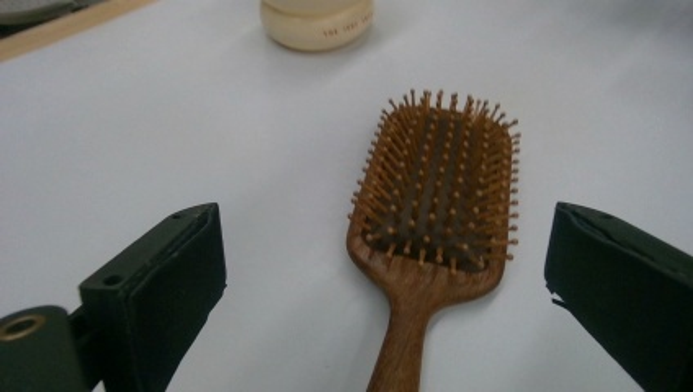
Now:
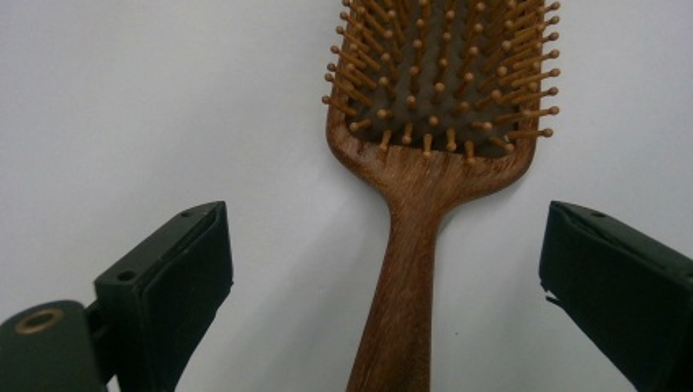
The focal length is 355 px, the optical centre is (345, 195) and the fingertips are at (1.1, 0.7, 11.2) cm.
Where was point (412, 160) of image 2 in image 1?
[410, 268]
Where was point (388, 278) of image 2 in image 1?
[384, 359]
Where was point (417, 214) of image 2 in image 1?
[411, 310]
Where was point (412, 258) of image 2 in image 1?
[405, 345]
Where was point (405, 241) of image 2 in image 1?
[400, 330]
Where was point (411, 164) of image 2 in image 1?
[408, 270]
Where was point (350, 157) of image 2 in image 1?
[363, 260]
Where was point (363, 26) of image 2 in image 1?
[381, 169]
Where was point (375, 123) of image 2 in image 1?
[384, 237]
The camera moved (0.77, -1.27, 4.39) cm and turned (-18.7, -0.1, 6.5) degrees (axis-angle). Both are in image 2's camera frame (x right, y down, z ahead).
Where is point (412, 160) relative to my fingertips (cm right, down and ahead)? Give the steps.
In image 1: (410, 268)
Lens distortion: small
With the camera's turn undone = (410, 268) rotated by (18.7, 0.1, -6.5) degrees = (411, 143)
Shift in y = 143 - 160 = -17 px
Pixels from centre = 143 - 195 = -52 px
Depth = (focal length * move down - pixels from centre * move ahead) / shift = (355 * (-1.27) - (-52) * 4.39) / (-17) = (-450.85 - (-228.28)) / (-17) = -222.57 / (-17) = 13.1 cm
Right of the camera = (x - centre x) * depth / focal length = (412 - 345) * 13.1 / 355 = 2.5 cm
Down from the camera = (y - centre y) * depth / focal length = (160 - 195) * 13.1 / 355 = -1.3 cm
Offset = (right, down, depth) - fingertips = (2.5, -1.3, 13.1) - (1.1, 0.7, 11.2) = (1.4, -2.0, 1.9) cm
Would closing now pinch that exact spot? no
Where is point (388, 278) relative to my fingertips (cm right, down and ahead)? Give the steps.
In image 1: (384, 359)
Lens distortion: small
With the camera's turn undone = (384, 359) rotated by (18.7, 0.1, -6.5) degrees = (392, 228)
Shift in y = 228 - 278 = -50 px
Pixels from centre = 228 - 195 = 33 px
Depth = (focal length * move down - pixels from centre * move ahead) / shift = (355 * (-1.27) - 33 * 4.39) / (-50) = (-450.85 - 144.87) / (-50) = -595.72 / (-50) = 11.9 cm
Right of the camera = (x - centre x) * depth / focal length = (388 - 345) * 11.9 / 355 = 1.4 cm
Down from the camera = (y - centre y) * depth / focal length = (278 - 195) * 11.9 / 355 = 2.8 cm
Offset = (right, down, depth) - fingertips = (1.4, 2.8, 11.9) - (1.1, 0.7, 11.2) = (0.3, 2.1, 0.7) cm
Would closing now pinch that exact spot? no
